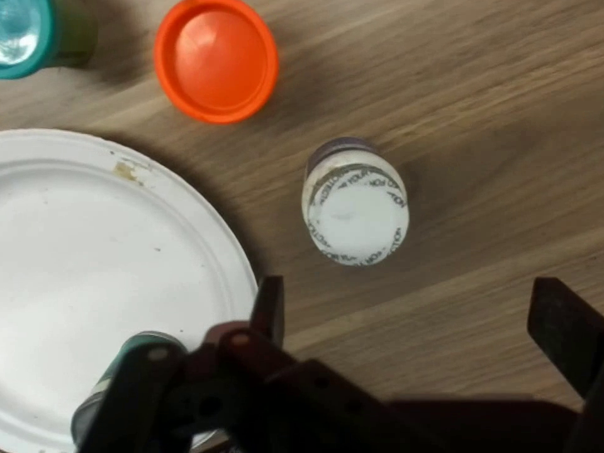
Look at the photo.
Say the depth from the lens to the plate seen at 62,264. Approximately 278 millimetres.
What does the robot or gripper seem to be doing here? Probably picking up or moving small containers
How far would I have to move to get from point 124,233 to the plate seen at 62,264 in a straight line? Best guess: 44 millimetres.
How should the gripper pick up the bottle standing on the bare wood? Close the jaws gently around its sides and keep it upright as you lift.
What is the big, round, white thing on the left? It is a white plate, which looks disposable.
